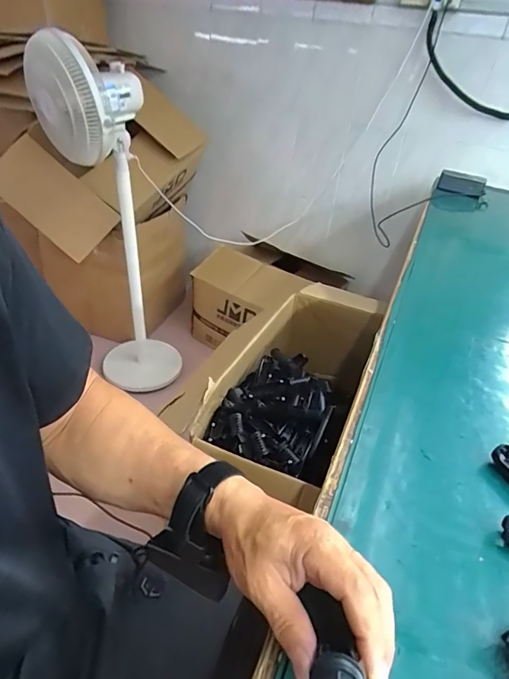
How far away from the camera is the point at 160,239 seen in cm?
181.8

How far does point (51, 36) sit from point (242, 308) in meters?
0.94

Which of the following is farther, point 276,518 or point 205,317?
point 205,317

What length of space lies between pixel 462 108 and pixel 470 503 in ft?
4.62

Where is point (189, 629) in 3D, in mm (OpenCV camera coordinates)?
(-76, 338, 511)

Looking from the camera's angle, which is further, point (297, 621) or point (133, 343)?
point (133, 343)

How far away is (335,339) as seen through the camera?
39.35 inches

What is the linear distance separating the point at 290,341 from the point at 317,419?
0.35m

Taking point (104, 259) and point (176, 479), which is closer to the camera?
point (176, 479)

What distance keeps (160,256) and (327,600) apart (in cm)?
168.8

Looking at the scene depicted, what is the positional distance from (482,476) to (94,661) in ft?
1.43

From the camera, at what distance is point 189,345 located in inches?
74.27

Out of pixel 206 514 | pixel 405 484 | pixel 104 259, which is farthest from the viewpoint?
pixel 104 259

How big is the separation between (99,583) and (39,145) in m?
1.44

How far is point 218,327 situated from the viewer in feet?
5.64

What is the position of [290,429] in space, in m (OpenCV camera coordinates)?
(0.061, 0.153, 0.741)

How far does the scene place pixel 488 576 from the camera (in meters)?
0.36

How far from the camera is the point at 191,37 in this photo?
6.738 ft

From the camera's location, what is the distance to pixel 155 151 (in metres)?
1.52

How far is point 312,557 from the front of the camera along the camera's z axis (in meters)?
0.28

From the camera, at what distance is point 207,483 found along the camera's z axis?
342 millimetres

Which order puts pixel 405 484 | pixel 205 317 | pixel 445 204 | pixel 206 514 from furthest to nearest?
pixel 205 317, pixel 445 204, pixel 405 484, pixel 206 514

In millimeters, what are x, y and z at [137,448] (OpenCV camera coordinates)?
(-102, 95, 378)
